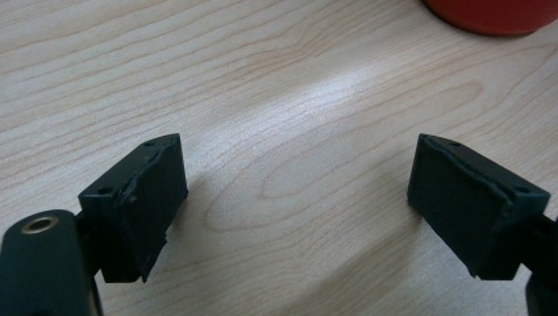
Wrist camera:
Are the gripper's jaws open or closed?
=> Open
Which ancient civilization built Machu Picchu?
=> The Inca civilization built Machu Picchu in the 15th century.
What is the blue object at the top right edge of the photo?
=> The object at the top right edge is red, not blue, and only its rounded lower part is in view.
camera to the point at (490, 15) distance pls
[centimetres] Number only.
=> 12.5
Pixel (453, 20) or pixel (294, 167): which one is nearer the camera?
=> pixel (294, 167)
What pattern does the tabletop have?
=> Light wood grain
Of pixel (336, 169) and pixel (324, 40), which is a longer way from the camera?
=> pixel (324, 40)
